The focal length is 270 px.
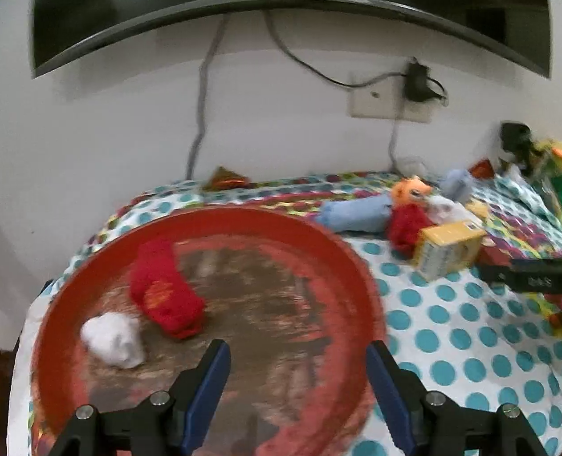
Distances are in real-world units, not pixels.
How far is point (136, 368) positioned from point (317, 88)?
1.520 feet

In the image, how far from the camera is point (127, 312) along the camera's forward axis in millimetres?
247

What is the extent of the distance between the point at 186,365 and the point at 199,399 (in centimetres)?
14.8

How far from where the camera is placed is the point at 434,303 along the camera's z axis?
0.235 m

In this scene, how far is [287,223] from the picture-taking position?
31.3 cm

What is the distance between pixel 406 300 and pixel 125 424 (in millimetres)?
253

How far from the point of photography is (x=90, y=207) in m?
0.474

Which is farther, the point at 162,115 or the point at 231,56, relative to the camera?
the point at 162,115

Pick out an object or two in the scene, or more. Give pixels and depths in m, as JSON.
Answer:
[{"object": "round red tray", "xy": [346, 256], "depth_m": 0.249}, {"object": "red sock", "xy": [165, 292], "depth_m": 0.216}, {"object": "balled white sock", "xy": [114, 339], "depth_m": 0.178}]

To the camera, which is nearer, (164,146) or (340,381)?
(340,381)

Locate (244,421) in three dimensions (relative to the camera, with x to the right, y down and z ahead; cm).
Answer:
(-2.8, 13.3, 15.4)

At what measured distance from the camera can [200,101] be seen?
412 mm

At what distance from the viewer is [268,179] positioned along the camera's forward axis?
1.647 feet

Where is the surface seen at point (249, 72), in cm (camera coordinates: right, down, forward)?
(-5.4, -25.8, 39.6)

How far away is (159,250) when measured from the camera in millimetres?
254

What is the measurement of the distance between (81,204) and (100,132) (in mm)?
163

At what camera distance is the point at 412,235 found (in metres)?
0.273

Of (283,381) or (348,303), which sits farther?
(348,303)
